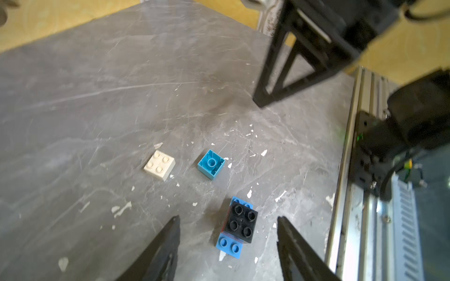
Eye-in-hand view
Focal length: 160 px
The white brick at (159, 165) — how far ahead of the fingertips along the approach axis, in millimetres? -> I'd say 127 millimetres.
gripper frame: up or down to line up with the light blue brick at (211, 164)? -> It's down in the gripper's frame.
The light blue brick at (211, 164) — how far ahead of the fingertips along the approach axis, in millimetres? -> I'd say 144 millimetres.
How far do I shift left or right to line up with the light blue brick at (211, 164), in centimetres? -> It comes to 2.4 centimetres left.
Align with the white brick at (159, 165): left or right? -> It's left for the white brick at (159, 165).
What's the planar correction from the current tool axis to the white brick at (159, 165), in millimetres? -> Go 99 millimetres left and 54 millimetres down.
